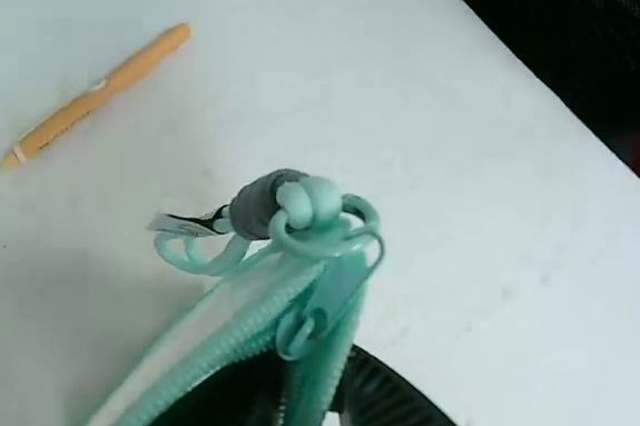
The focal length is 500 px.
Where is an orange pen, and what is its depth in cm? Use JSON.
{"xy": [99, 95], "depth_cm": 29.0}
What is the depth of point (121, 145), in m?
0.294
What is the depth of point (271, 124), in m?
0.320
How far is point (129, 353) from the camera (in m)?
0.278
